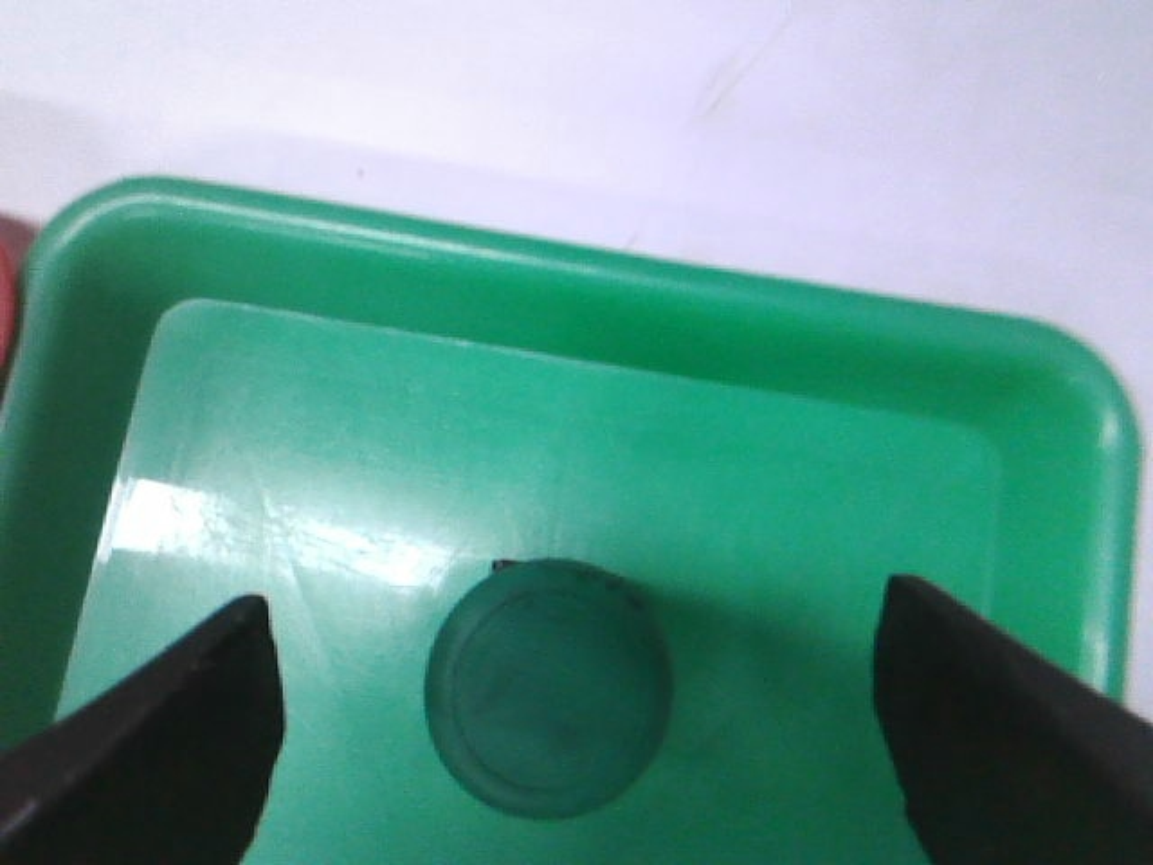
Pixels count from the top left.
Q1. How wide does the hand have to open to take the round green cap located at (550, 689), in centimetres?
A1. 4.0 centimetres.

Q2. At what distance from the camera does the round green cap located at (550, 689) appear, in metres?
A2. 0.141 metres.

